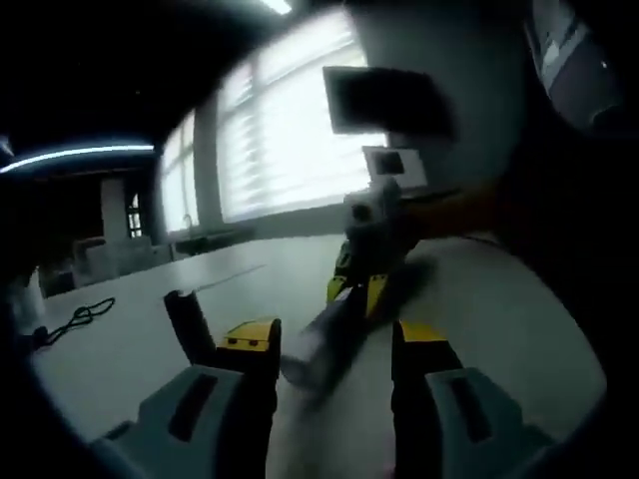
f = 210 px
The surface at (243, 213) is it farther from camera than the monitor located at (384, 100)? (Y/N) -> Y
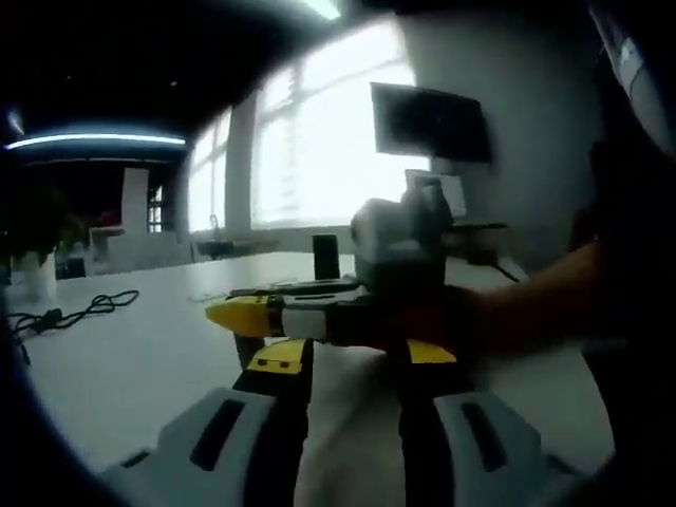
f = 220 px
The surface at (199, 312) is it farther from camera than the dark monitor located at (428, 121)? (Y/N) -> N
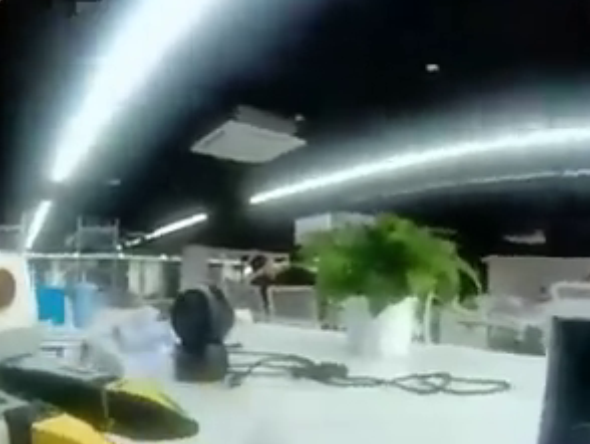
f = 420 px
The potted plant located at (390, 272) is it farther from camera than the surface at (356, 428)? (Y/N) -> Y
